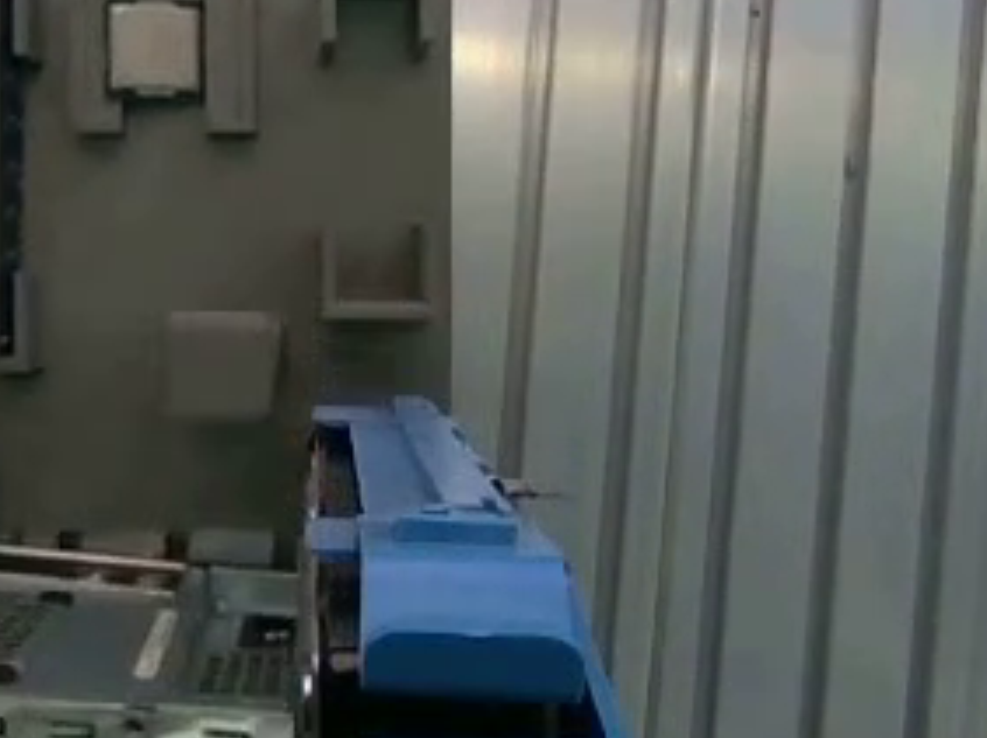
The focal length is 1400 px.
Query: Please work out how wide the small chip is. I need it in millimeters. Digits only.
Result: 32
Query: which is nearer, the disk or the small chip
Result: disk
